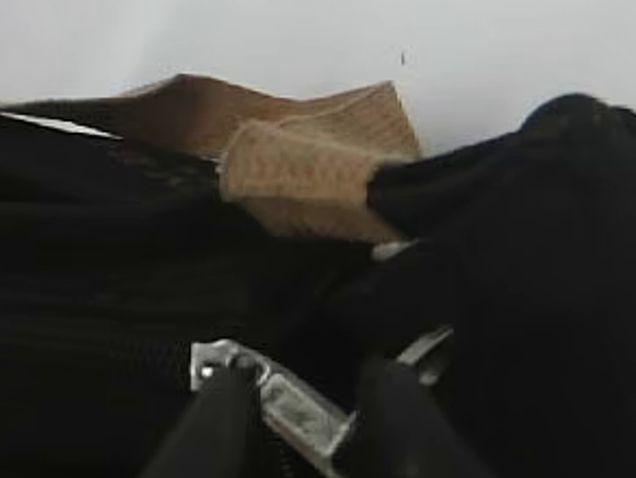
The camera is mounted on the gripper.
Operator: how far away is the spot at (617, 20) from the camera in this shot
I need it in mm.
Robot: Depth: 331 mm.
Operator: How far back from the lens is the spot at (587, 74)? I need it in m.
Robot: Its depth is about 0.331 m.
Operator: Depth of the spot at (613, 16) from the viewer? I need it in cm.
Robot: It's about 33.3 cm away.
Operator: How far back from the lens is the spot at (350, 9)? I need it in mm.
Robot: The spot at (350, 9) sits about 373 mm away.
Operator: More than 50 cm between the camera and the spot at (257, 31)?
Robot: No.
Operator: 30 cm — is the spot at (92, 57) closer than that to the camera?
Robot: No.
